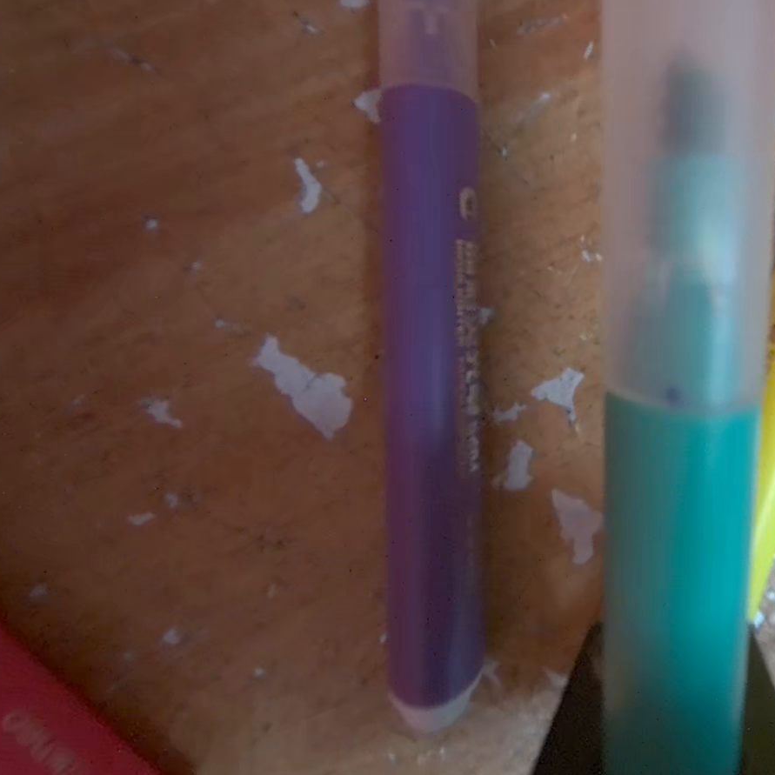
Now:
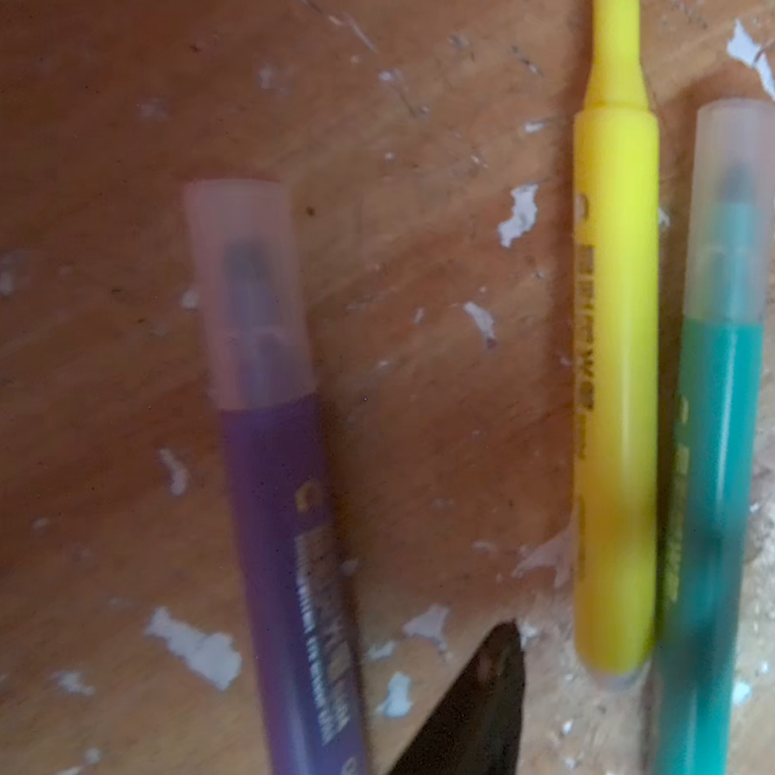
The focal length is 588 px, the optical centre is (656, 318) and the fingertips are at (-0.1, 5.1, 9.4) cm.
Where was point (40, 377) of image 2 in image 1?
[177, 61]
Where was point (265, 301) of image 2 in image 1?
out of view
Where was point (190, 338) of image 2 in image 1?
[344, 40]
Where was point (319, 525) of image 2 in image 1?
[474, 242]
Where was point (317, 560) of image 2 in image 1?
[469, 278]
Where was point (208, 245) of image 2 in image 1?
out of view
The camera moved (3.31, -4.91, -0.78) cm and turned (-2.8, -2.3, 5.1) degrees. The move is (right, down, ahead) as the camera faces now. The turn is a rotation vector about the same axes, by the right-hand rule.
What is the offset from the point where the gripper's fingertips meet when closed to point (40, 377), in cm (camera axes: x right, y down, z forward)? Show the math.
Same point in image 1: (177, 61)
Lens distortion: small
With the camera's turn undone = (177, 61) rotated by (2.8, 2.3, -5.1) degrees = (184, 78)
Parallax in y = 78 - 377 = -299 px
Pixels from centre = 78 - 318 = -240 px
Depth = (focal length * move down - pixels from centre * move ahead) / parallax = (588 * (-4.91) - (-240) * (-0.78)) / (-299) = (-2887.08 - 187.2) / (-299) = -3074.28 / (-299) = 10.3 cm
Right of the camera = (x - centre x) * depth / focal length = (40 - 656) * 10.3 / 588 = -10.8 cm
Down from the camera = (y - centre y) * depth / focal length = (377 - 318) * 10.3 / 588 = 1.0 cm
Offset = (right, down, depth) - fingertips = (-10.8, 1.0, 10.3) - (-0.1, 5.1, 9.4) = (-10.7, -4.1, 0.9) cm
If I closed now, would that point be between the fingertips? no
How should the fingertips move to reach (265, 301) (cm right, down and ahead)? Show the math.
Same point in image 1: out of view, so can't triangulate
Depth by eye ~ 10.1 cm
Right of the camera = (x - centre x) * depth / focal length = (265 - 656) * 10.1 / 588 = -6.7 cm
Down from the camera = (y - centre y) * depth / focal length = (301 - 318) * 10.1 / 588 = -0.3 cm
Offset = (right, down, depth) - fingertips = (-6.7, -0.3, 10.1) - (-0.1, 5.1, 9.4) = (-6.6, -5.4, 0.7) cm
If I closed now, would that point be between the fingertips? no
